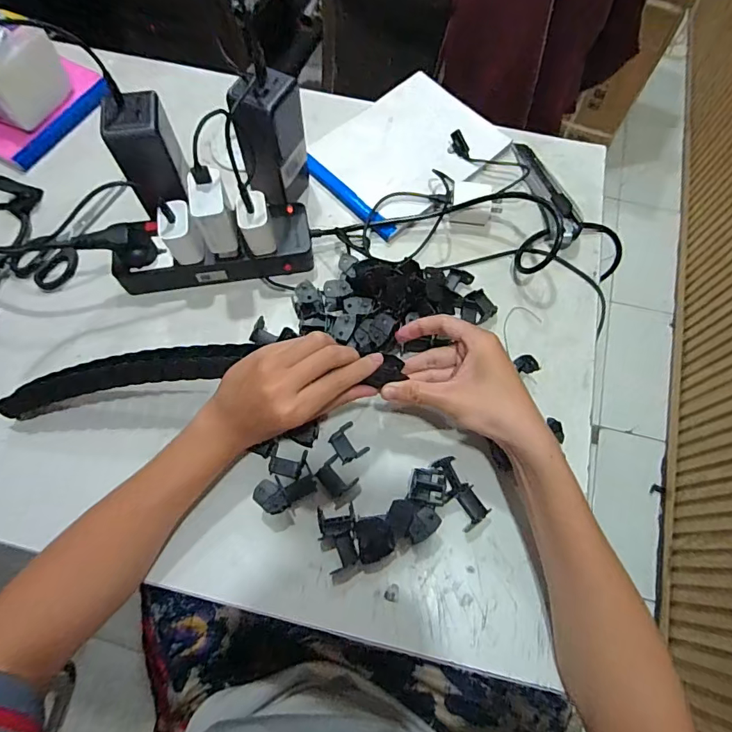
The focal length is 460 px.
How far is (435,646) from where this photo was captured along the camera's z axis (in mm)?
373

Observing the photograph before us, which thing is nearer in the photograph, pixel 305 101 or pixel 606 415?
pixel 305 101

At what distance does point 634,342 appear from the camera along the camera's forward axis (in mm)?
1429

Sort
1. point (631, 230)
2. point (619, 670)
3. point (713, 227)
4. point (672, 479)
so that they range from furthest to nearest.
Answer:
point (631, 230) → point (713, 227) → point (672, 479) → point (619, 670)

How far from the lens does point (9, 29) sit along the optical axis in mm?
510

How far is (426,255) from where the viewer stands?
519 mm

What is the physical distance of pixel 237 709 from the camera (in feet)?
1.725

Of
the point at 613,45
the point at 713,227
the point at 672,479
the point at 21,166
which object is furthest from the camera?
the point at 713,227

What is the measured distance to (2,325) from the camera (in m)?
0.481

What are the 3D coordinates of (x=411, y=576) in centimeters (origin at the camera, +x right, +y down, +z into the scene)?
(3.9, 18.2, 39.3)

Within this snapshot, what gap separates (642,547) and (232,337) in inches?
48.50

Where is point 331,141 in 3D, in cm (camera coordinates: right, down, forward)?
(-4.5, -29.0, 59.3)

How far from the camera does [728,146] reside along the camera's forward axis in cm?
150.9

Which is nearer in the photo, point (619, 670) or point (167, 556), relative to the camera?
point (619, 670)

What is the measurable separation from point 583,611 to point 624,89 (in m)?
1.689

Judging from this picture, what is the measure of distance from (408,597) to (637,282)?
159.9 centimetres

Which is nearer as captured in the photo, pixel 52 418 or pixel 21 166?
pixel 52 418

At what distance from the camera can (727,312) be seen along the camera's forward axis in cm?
124.0

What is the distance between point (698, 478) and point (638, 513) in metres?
0.173

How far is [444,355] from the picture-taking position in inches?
15.59

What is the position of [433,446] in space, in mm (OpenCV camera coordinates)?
(65, 78, 439)

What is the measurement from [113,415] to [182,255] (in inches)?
6.73

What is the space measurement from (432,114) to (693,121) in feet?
6.309
